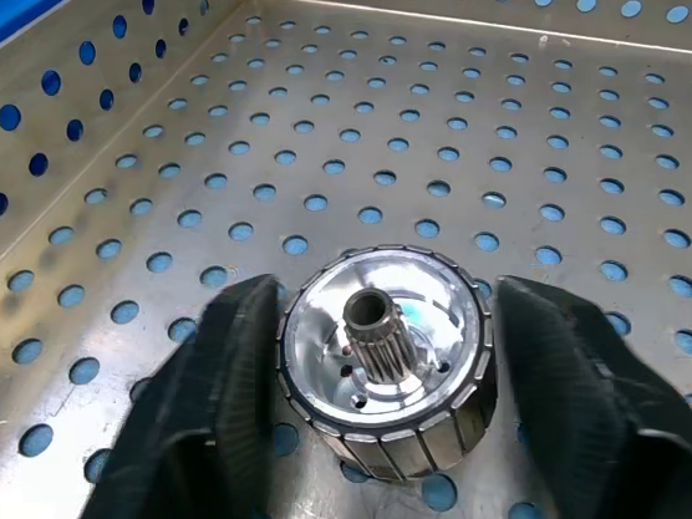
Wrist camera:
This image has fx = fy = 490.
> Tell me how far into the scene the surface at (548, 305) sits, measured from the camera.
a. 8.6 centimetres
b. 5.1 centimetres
a. 8.6 centimetres
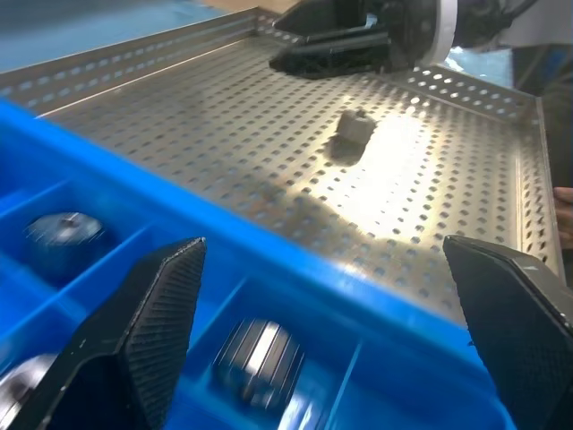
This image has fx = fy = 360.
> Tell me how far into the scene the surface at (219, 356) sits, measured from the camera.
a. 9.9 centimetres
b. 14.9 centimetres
b. 14.9 centimetres
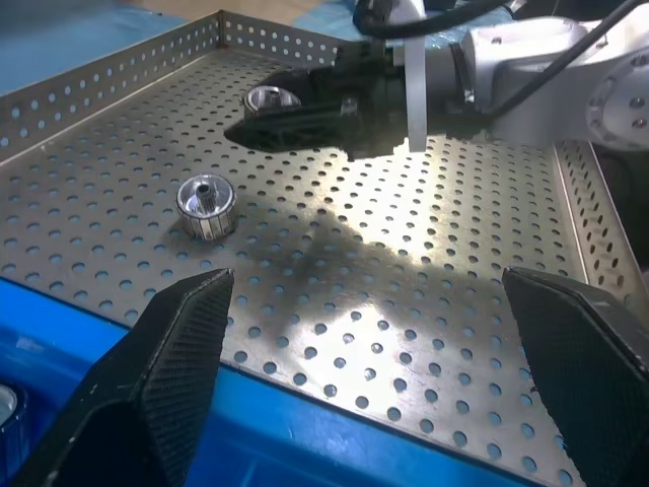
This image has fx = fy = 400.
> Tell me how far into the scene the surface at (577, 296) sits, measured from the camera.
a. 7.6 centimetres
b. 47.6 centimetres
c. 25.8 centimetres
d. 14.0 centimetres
a. 7.6 centimetres
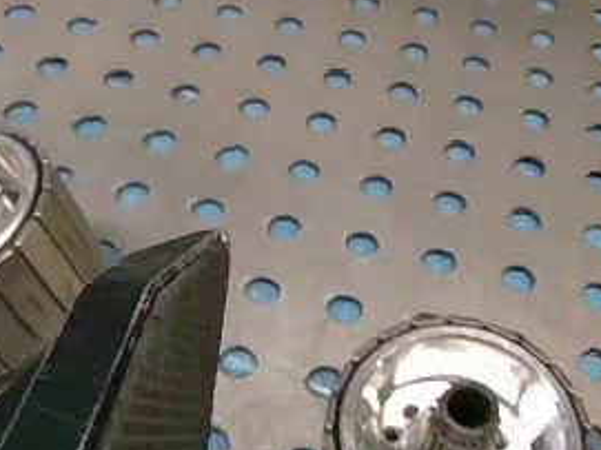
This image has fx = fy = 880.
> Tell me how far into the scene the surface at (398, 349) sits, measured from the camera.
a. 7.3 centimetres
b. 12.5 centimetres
b. 12.5 centimetres
